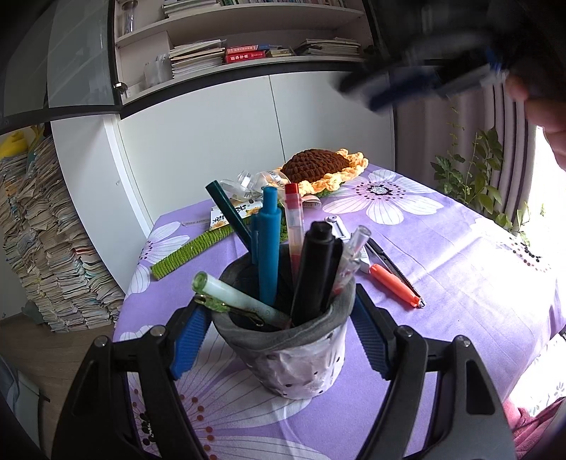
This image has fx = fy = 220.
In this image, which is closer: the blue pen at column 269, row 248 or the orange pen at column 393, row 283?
The blue pen.
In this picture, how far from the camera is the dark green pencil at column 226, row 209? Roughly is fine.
11 centimeters.
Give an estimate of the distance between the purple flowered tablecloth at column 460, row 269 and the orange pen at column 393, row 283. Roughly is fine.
10 centimeters.
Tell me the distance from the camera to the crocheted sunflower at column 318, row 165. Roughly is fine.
35 centimeters.
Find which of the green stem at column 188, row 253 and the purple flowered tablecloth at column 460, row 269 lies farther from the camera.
The green stem.
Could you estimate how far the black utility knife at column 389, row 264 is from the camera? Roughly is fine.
22 centimeters.
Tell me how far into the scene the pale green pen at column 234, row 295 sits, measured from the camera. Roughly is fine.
9 centimeters.
